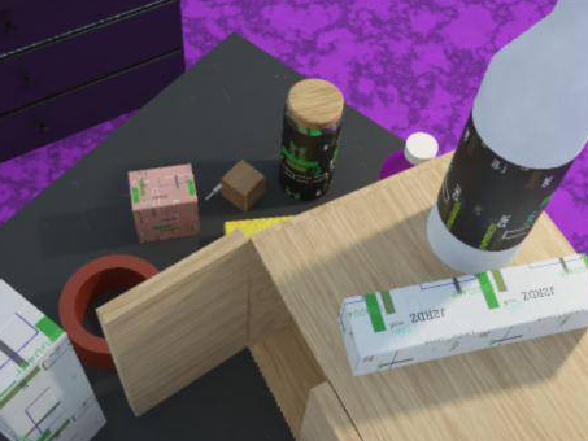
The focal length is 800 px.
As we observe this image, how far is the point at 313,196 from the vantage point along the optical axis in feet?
2.96

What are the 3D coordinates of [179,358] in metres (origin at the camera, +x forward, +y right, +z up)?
(0.730, -0.102, -0.124)

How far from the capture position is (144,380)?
2.355 feet

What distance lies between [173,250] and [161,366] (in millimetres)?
185

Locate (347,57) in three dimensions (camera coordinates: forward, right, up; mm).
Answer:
(2222, 150, 458)

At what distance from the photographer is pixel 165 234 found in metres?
0.87

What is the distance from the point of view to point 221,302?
2.265 ft

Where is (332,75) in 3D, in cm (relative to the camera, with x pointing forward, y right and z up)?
(218.5, 10.8, 40.0)

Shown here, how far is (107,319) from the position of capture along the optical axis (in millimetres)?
587

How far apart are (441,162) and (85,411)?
0.38m

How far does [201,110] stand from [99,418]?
39.1 cm

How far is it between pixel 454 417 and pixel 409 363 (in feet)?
0.16

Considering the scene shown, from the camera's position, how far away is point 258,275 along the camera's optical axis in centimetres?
68.4

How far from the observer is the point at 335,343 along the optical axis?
58.8 cm

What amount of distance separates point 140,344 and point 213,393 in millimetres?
166

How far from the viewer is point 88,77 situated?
188.1 cm

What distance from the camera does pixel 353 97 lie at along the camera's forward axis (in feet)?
7.05
